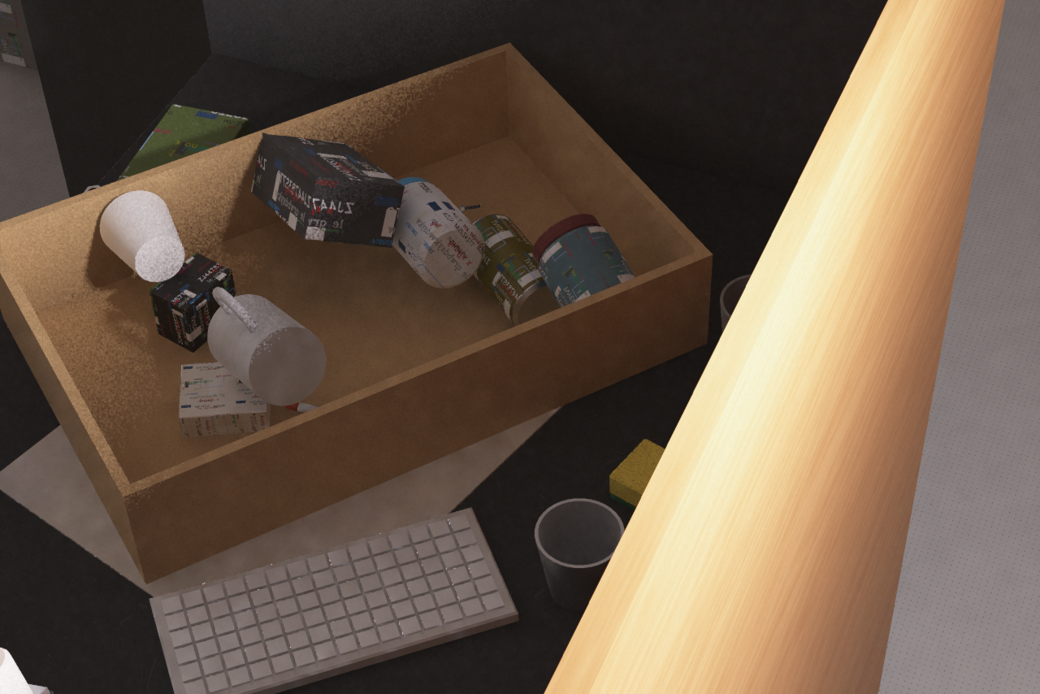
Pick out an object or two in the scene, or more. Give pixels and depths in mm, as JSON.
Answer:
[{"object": "jar", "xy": [579, 259], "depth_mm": 1830}]

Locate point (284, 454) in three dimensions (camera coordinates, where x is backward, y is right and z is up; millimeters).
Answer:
(-1708, -209, -96)

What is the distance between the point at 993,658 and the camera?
2661 mm

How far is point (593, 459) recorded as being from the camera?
1.818m

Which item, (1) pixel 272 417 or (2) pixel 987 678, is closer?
(1) pixel 272 417

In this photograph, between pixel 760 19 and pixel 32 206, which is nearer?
pixel 760 19

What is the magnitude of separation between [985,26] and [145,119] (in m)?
1.772

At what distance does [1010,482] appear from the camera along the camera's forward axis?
2.888 m

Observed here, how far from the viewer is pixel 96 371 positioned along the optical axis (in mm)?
1911

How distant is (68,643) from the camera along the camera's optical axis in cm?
168.2

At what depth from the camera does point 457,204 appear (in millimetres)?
2078

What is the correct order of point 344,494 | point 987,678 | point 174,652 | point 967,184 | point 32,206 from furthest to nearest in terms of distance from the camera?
point 32,206 → point 987,678 → point 967,184 → point 344,494 → point 174,652

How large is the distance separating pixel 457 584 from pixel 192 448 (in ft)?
1.027

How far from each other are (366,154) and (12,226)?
0.388m

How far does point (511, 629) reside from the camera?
1.680m

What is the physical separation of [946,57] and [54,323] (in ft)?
3.093

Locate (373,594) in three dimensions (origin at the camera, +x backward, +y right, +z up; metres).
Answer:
(-1.690, -0.129, -0.218)

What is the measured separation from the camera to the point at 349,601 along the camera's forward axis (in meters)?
1.685
